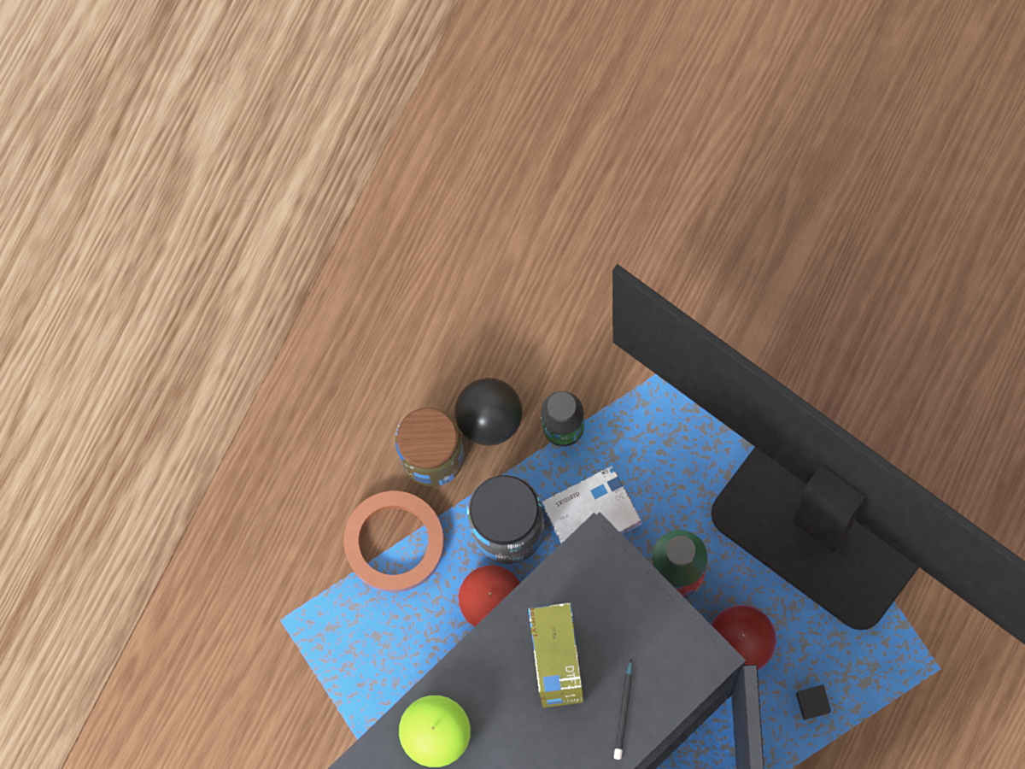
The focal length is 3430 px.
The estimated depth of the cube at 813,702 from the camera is 12 feet.
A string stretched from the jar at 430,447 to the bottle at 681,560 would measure 1 foot.
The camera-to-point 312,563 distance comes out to 12 feet.
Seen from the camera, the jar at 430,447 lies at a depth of 12 feet.
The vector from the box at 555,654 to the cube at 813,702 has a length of 2 feet.
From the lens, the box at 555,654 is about 11 feet away.
